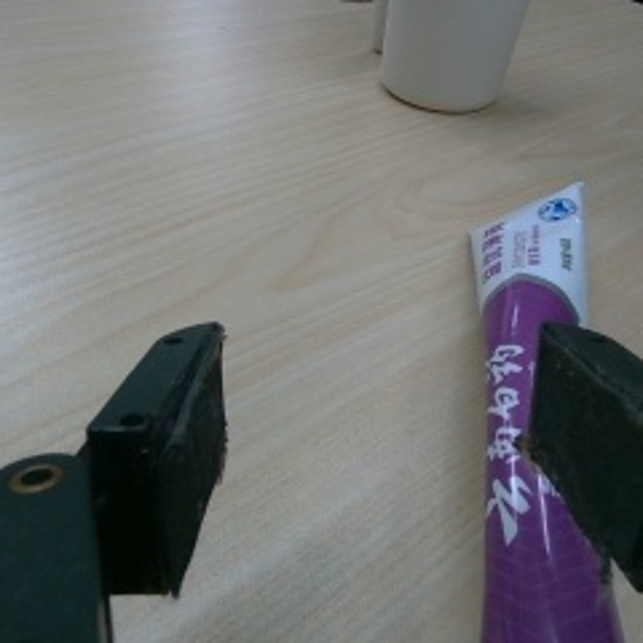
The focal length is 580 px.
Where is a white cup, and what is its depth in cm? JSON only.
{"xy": [448, 36], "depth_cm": 29.0}
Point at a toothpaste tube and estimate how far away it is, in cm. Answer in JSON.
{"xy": [547, 601], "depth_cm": 10.5}
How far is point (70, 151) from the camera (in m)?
0.253
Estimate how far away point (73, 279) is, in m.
0.195
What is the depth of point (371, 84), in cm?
33.7
